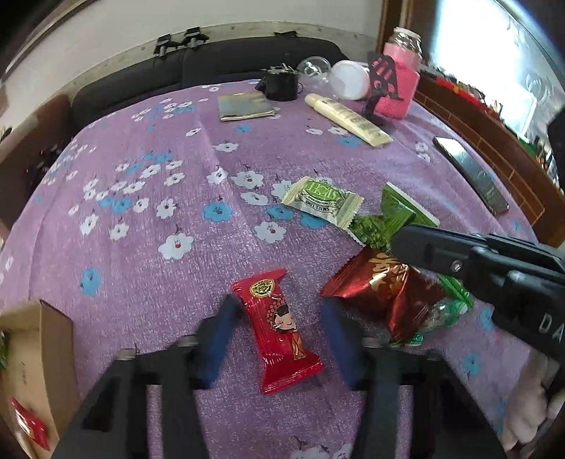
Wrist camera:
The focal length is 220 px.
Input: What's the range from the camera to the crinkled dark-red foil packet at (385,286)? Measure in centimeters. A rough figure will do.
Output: The camera is 10 centimeters from the crinkled dark-red foil packet at (385,286).
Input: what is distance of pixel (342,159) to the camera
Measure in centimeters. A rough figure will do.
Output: 21 centimeters from the camera.
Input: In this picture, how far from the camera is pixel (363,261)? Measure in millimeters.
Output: Its depth is about 115 millimeters.
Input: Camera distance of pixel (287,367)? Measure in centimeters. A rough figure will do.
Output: Maybe 10 centimeters.
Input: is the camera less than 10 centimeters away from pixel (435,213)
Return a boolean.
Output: false
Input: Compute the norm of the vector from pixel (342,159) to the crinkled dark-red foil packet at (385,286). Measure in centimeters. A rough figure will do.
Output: Approximately 16 centimeters.
